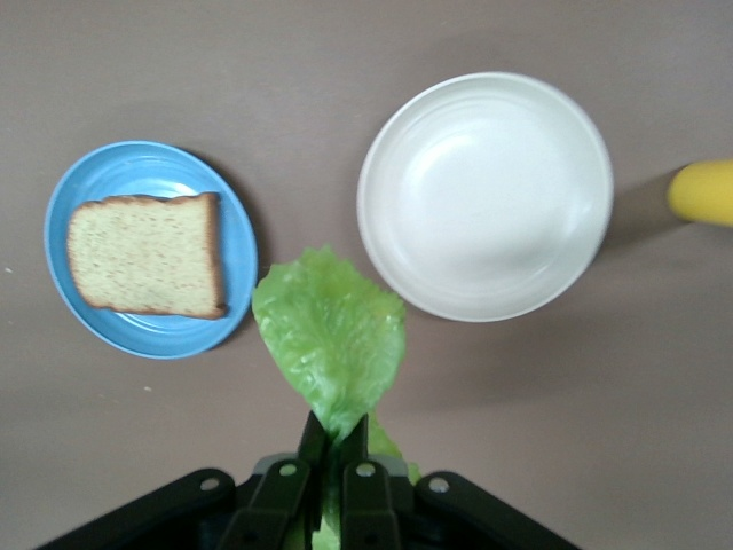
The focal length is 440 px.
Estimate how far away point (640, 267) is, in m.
0.380
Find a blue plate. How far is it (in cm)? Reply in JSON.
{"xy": [150, 167], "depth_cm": 38.7}
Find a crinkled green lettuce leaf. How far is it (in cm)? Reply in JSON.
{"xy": [332, 332], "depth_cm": 15.2}
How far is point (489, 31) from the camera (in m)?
0.352
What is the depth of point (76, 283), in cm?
41.2
